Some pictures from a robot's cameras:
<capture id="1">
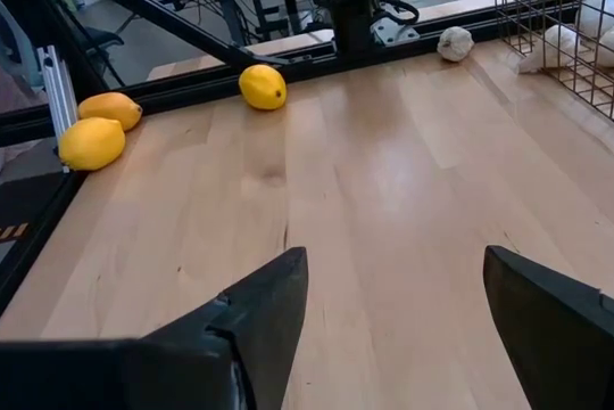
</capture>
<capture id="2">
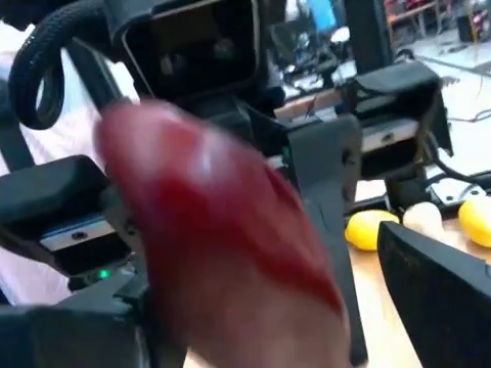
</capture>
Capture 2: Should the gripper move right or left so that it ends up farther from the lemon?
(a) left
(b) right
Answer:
(a)
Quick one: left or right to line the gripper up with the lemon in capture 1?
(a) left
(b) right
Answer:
(a)
